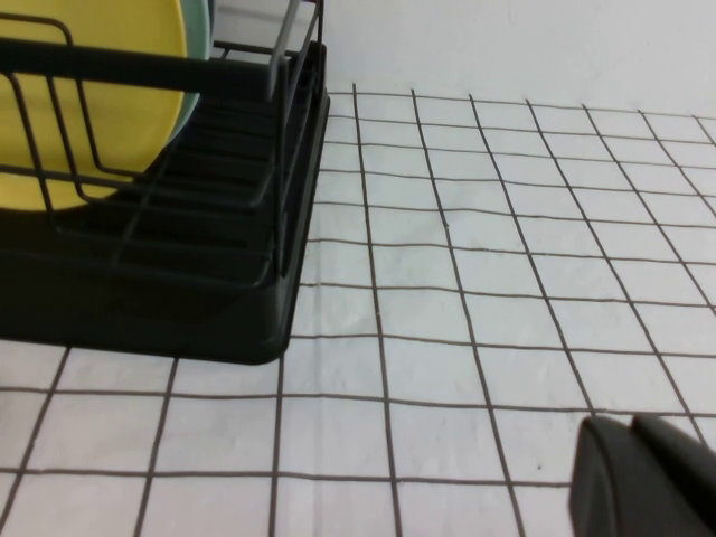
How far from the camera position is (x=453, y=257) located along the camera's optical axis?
428 mm

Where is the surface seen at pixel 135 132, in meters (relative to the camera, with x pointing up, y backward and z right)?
(0.078, -0.371, -0.116)

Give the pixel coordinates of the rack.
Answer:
(169, 281)

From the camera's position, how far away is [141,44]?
0.35m

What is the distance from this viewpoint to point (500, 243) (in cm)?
44.5

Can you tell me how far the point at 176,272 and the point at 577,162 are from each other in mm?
357

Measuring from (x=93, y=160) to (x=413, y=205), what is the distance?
0.680 feet

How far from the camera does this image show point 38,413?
30.9cm

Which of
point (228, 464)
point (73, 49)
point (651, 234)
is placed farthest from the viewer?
point (651, 234)

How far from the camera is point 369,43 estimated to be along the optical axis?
57.6 centimetres

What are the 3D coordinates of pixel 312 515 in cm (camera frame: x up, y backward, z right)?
(-10.2, -28.9, -1.5)

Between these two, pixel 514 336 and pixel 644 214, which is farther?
pixel 644 214

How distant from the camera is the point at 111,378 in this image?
328 mm

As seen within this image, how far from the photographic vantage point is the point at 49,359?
332mm

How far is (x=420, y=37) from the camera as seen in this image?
57.5 centimetres

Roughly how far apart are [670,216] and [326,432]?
1.065ft

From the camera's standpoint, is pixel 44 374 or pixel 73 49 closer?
pixel 73 49

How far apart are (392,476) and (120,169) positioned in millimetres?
225
